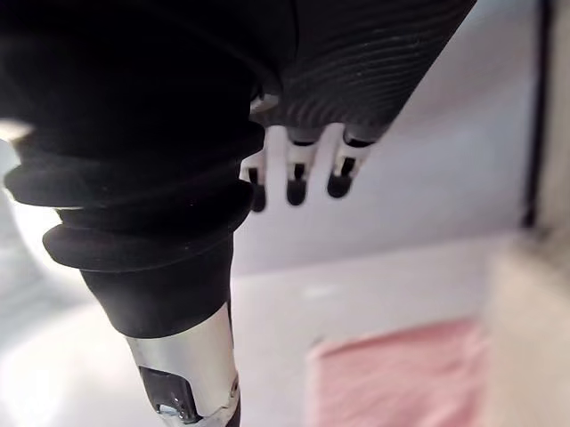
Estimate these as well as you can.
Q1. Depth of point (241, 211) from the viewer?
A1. 66 mm

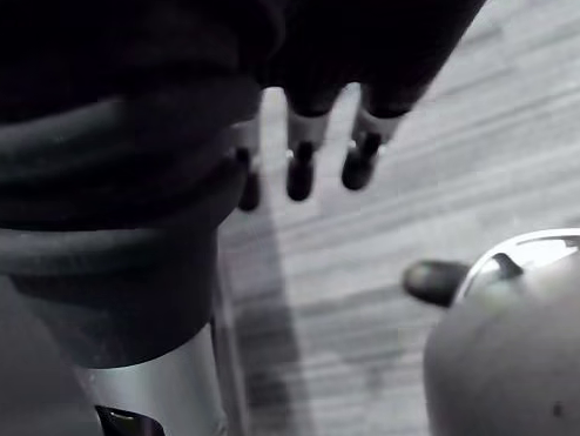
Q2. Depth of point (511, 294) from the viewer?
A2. 87 mm

